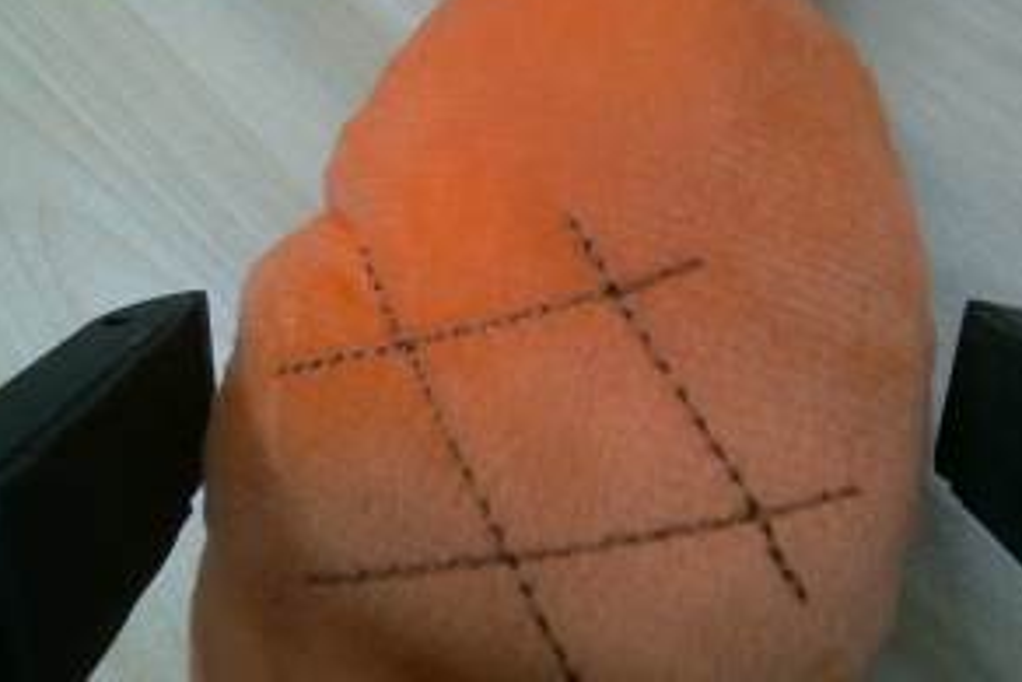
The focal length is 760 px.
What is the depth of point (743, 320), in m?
0.069
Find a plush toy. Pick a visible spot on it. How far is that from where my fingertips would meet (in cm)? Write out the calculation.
Where the fingertips would meet: at (558, 320), depth ≈ 11.2 cm
Plush toy: at (565, 445), depth ≈ 6.7 cm
Forward = object depth - fingertip depth = 6.7 - 11.2 = -4.5 cm
Right of the fingertips ≈ -0.3 cm
Down from the fingertips ≈ 0.8 cm
Total distance = √(forward² + right² + down²) = √((-4.5)² + (-0.3)² + 0.8²) = 4.6 cm
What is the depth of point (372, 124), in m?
0.085
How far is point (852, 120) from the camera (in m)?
0.078
